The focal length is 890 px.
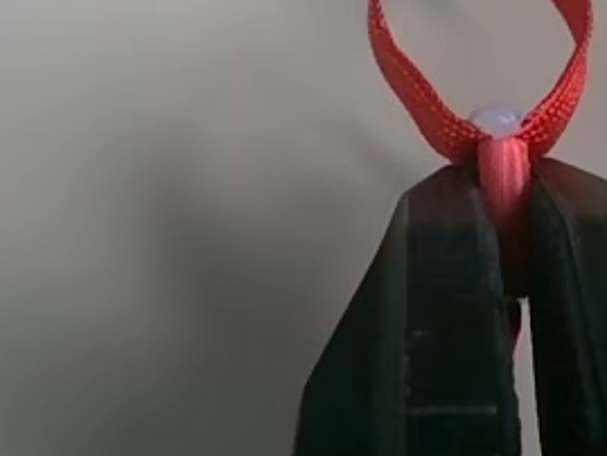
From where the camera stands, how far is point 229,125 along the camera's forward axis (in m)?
0.143

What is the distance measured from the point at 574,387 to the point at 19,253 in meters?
0.092

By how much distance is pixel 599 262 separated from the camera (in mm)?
70

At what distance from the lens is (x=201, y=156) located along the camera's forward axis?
0.140 metres

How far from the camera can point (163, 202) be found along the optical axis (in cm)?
13.6

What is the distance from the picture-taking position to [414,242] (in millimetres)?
74

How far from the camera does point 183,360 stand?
121 mm

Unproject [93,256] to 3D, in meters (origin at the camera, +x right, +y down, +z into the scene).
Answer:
(-0.029, 0.004, 0.132)

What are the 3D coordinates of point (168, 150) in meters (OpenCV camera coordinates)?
(-0.021, -0.012, 0.141)

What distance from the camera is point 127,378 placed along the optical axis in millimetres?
121

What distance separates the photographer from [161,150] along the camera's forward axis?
141 mm

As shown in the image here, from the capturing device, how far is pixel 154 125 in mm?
144

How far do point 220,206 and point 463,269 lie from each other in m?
0.070

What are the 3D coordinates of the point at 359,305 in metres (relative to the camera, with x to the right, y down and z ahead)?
(0.005, 0.006, 0.072)
